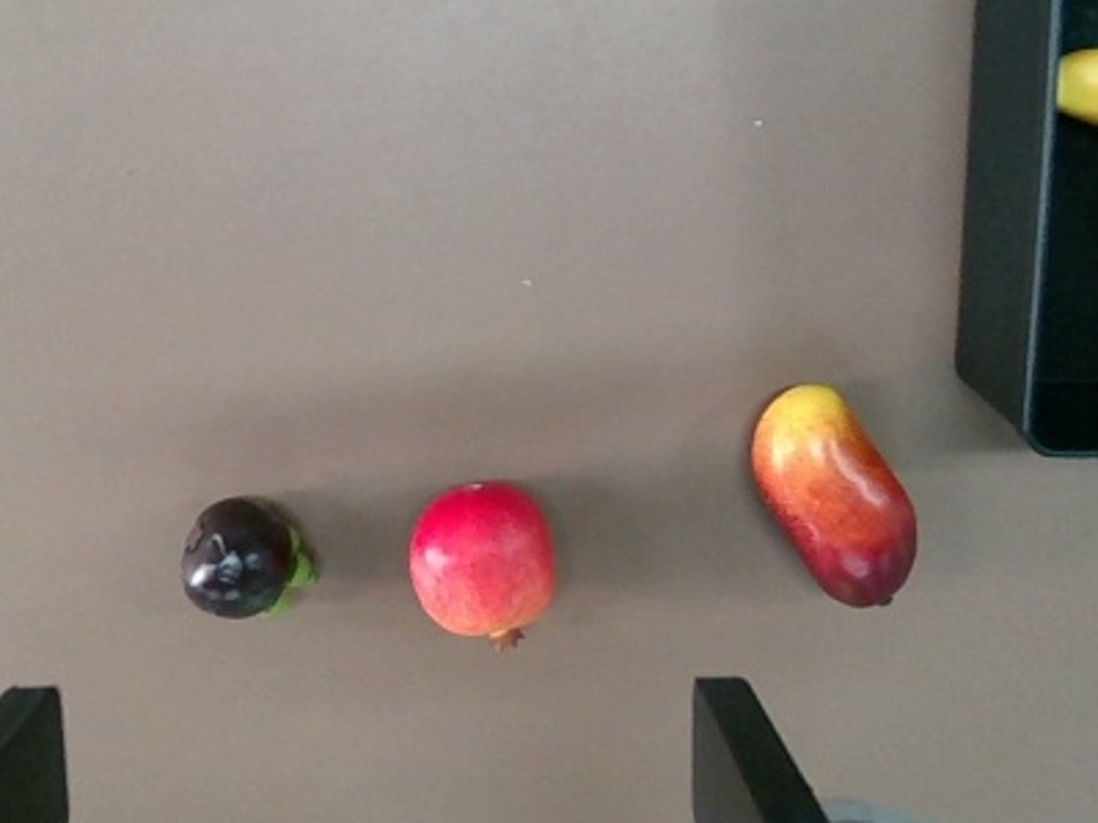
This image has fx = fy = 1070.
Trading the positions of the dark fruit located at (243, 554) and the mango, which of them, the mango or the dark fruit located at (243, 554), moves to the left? the mango
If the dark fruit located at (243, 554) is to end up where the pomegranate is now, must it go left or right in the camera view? right
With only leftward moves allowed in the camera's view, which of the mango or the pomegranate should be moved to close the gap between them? the mango
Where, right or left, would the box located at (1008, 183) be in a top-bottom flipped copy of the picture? right
